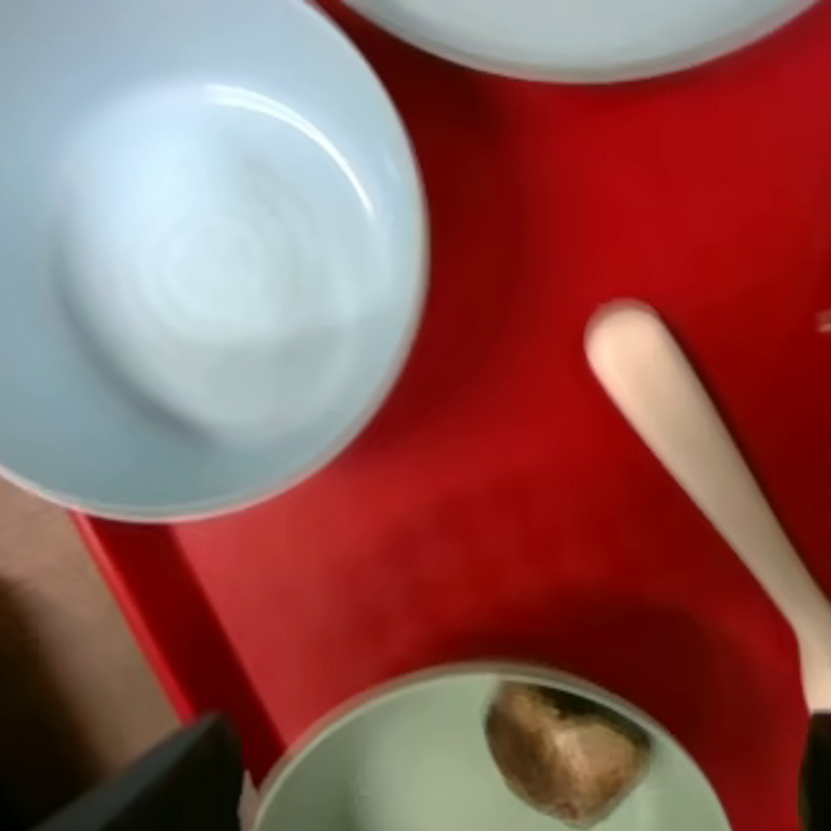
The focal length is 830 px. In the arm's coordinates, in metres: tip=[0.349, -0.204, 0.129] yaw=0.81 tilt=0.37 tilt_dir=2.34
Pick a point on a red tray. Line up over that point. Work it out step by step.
Red tray: at (495, 536)
Going straight down, the gripper lands at: (518, 544)
Gap right in the image ≈ -0.006 m
Gap up in the image ≈ 0.002 m
Image right, in the arm's axes = (cos(yaw), sin(yaw)) = (cos(0.81), sin(0.81)) = (0.689, 0.724)
Image up, in the arm's axes = (-sin(yaw), cos(yaw)) = (-0.724, 0.689)
Move = gap right × image right + gap up × image up = -0.006 × (0.689, 0.724) + 0.002 × (-0.724, 0.689) = (-0.006, -0.003) m
Goal = tip + move = (0.349, -0.204) + (-0.006, -0.003) = (0.343, -0.207) m
Length of the move = √((-0.006)² + (-0.003)²) = 0.007 m
Lined up to begin with (within 0.02 m)? 0.007 < 0.02, so yes
